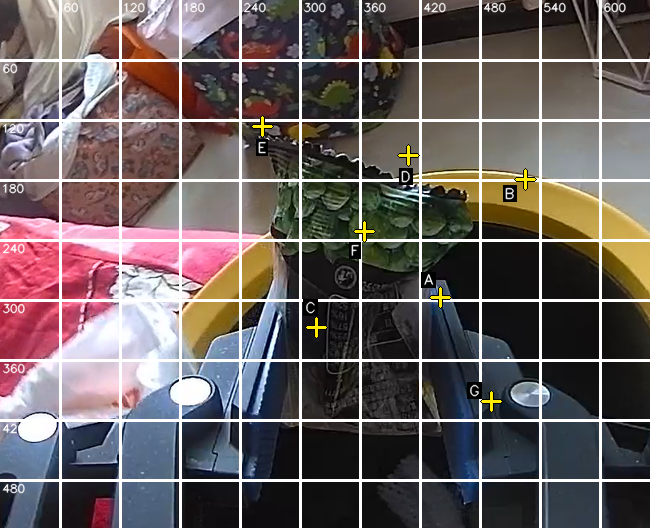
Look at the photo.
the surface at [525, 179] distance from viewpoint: 245 mm
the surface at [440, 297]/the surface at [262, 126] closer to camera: The surface at [440, 297]
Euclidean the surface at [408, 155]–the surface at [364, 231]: 1105 mm
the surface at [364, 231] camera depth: 94 mm
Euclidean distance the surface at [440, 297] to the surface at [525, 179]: 166 mm
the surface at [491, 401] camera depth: 84 mm
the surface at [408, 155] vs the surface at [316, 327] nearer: The surface at [316, 327]
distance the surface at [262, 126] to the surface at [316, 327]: 1263 mm
